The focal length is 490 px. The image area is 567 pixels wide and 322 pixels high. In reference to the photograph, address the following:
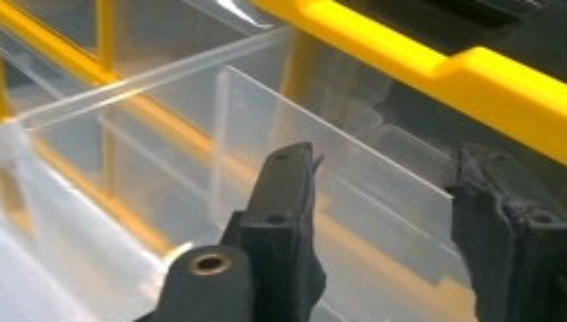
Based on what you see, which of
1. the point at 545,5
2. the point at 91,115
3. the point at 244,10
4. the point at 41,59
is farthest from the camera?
the point at 41,59

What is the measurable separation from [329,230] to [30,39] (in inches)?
9.71

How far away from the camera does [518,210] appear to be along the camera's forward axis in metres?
0.075

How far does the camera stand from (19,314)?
0.397 metres

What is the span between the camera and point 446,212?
13.2 cm

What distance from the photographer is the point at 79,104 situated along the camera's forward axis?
131mm

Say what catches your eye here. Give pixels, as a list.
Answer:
- drawer (147,140)

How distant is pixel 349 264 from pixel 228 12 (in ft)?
0.361

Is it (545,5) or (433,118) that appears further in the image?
(545,5)

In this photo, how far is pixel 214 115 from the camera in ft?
0.586

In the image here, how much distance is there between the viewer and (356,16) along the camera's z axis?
0.571 feet

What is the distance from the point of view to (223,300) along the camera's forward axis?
0.207ft

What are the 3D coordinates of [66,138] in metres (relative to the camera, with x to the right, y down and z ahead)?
(-0.056, -0.006, 0.135)

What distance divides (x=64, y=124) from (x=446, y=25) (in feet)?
0.461

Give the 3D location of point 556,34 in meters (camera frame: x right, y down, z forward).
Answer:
(0.108, -0.050, 0.181)

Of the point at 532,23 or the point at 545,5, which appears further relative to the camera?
the point at 545,5

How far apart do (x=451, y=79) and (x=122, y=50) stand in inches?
7.35

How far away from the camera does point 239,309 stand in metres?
0.061
